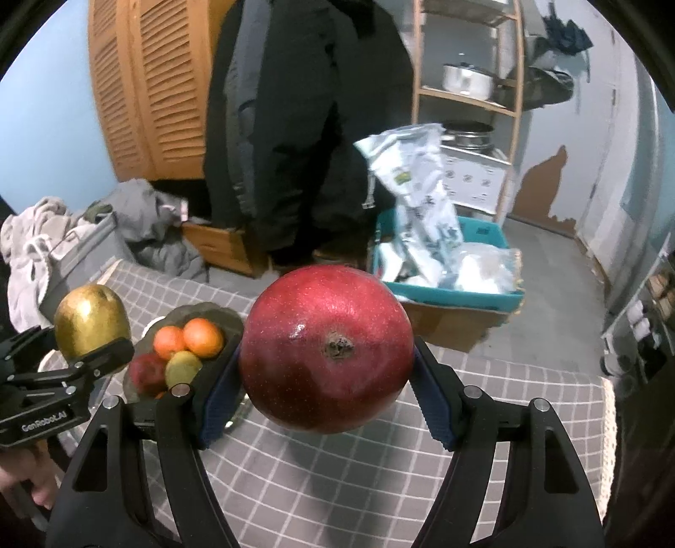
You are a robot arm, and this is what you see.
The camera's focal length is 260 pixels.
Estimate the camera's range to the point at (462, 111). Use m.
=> 0.717 m
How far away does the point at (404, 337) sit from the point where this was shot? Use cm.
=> 8.6 cm
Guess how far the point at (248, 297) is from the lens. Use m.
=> 0.453 m
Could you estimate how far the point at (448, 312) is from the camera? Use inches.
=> 20.2 in
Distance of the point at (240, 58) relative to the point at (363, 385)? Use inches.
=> 25.4 in
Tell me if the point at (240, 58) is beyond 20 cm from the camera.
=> yes
